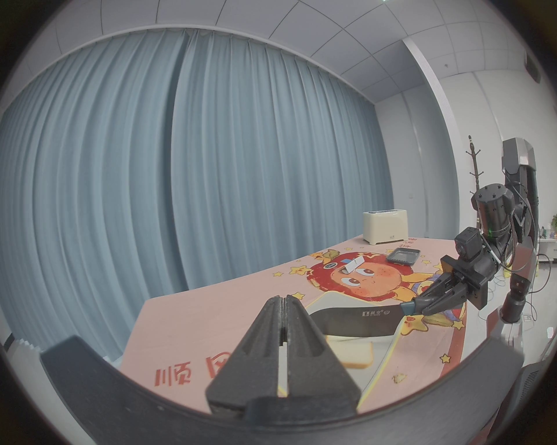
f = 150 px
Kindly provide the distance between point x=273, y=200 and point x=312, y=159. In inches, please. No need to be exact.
Looks like 23 in.
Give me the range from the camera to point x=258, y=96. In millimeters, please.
Looks like 1045 mm.
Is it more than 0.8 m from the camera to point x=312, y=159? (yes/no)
Yes.
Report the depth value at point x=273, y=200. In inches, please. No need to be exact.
Around 46 in.
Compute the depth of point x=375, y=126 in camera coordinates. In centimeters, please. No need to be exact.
It's 213 cm away.
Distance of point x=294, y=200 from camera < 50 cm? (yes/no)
No.
